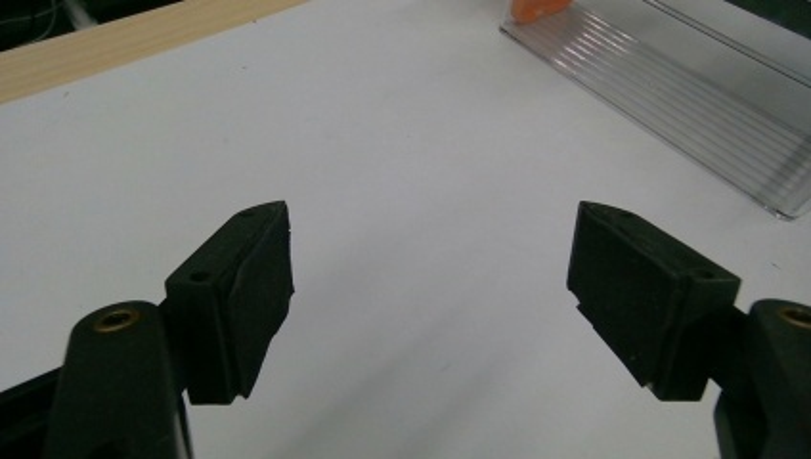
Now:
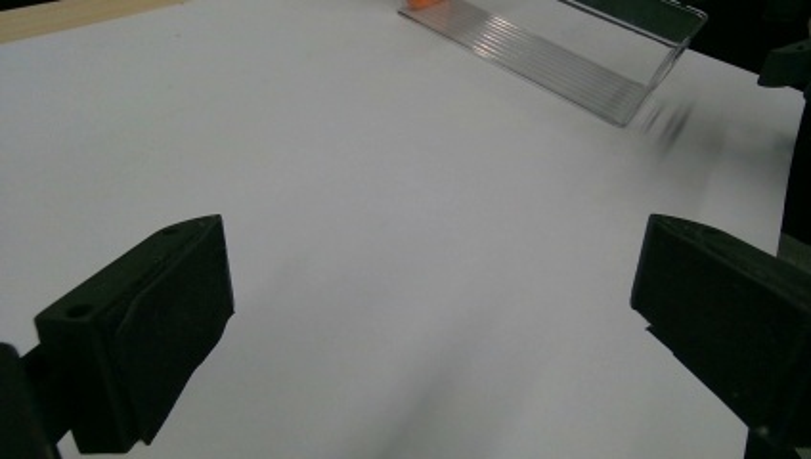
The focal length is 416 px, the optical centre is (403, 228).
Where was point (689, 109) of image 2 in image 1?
out of view
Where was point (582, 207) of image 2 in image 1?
hidden
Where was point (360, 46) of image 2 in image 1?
[448, 81]
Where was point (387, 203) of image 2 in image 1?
[452, 332]
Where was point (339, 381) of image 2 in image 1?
out of view
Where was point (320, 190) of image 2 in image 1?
[374, 306]
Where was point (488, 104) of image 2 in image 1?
[601, 174]
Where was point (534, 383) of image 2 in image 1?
out of view
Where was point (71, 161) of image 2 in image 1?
[113, 246]
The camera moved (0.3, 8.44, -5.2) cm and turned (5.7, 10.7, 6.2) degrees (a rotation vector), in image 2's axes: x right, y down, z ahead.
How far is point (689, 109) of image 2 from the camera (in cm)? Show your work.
Same point in image 1: out of view, so can't triangulate
Depth by eye ≈ 39.2 cm
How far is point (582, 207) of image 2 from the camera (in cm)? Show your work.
Same point in image 1: hidden, so can't triangulate
Depth by eye ≈ 27.4 cm
